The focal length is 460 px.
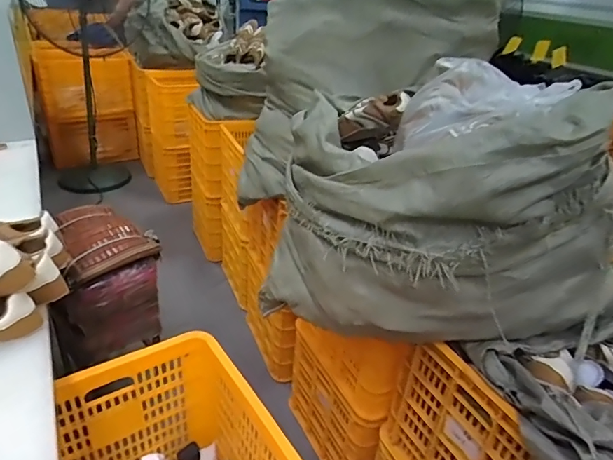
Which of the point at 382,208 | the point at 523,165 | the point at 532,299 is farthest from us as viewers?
the point at 532,299

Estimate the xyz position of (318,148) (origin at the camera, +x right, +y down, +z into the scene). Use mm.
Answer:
(22, -153, 858)

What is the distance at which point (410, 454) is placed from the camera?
1.06 meters

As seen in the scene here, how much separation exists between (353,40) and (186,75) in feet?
5.39

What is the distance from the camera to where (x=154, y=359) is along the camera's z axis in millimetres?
915

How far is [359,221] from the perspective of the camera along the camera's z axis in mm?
806

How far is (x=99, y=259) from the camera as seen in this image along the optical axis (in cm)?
123.3

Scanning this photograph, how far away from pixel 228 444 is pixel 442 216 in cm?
64.8

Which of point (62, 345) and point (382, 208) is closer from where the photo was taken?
point (382, 208)

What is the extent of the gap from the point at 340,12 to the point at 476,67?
410 mm

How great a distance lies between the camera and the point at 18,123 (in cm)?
152.4

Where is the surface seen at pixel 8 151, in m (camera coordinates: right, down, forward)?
(-0.955, -0.250, 1.423)

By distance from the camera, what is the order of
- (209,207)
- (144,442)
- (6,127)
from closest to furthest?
(144,442) < (6,127) < (209,207)

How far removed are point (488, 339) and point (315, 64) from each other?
0.79m

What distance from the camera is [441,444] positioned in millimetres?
957

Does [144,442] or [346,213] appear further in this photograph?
[144,442]

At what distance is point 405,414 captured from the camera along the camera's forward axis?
1.05m

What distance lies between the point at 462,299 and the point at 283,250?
0.44 metres

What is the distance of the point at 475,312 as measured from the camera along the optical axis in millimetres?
803

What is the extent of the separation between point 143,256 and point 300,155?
0.61 m

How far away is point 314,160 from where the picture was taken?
34.56 inches

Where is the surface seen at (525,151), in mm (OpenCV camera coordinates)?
(317, -114, 681)

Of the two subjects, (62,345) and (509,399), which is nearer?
(509,399)
